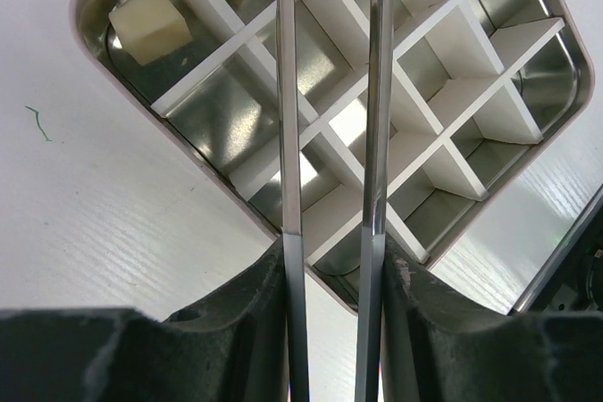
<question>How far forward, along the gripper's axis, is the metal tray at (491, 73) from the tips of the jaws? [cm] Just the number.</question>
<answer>8.7</answer>
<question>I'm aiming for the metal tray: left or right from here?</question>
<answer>right</answer>
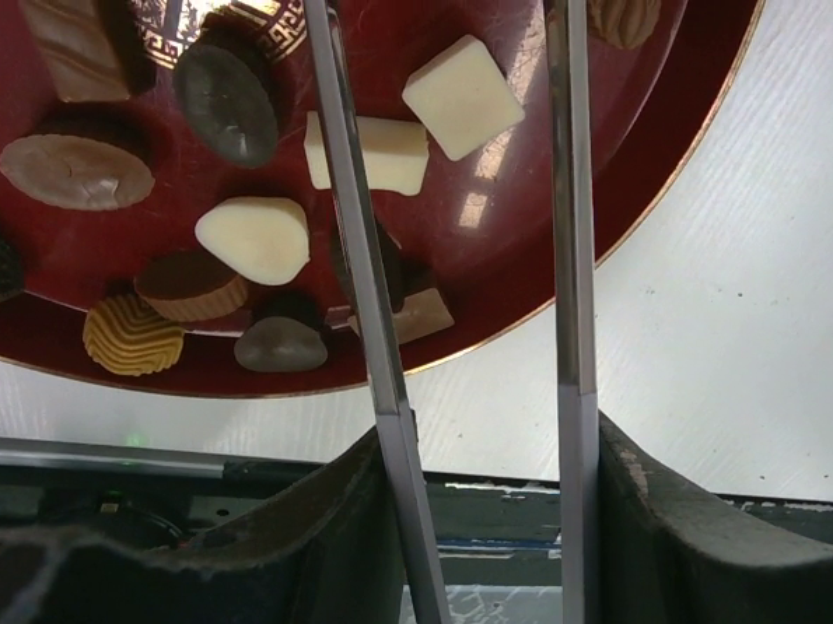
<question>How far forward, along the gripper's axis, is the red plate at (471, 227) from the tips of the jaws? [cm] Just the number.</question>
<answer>9.4</answer>
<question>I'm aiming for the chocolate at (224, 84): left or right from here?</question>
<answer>left</answer>
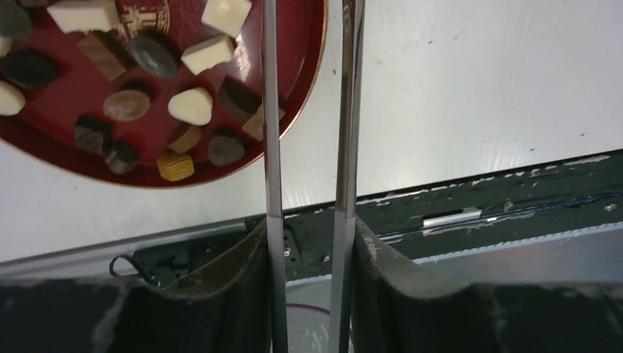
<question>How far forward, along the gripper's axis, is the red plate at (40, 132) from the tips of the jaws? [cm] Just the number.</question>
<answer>12.8</answer>
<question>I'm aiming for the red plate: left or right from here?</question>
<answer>left</answer>
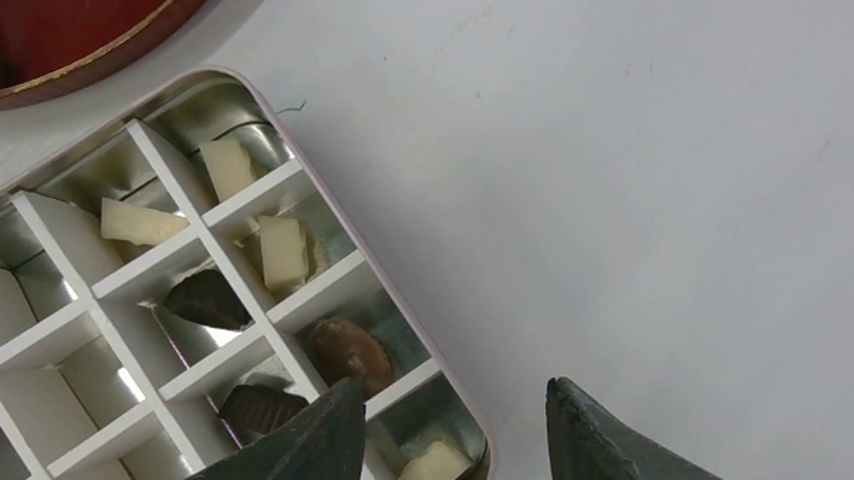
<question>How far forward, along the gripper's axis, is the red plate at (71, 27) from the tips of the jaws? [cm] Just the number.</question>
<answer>18.5</answer>
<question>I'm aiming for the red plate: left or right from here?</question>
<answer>left</answer>
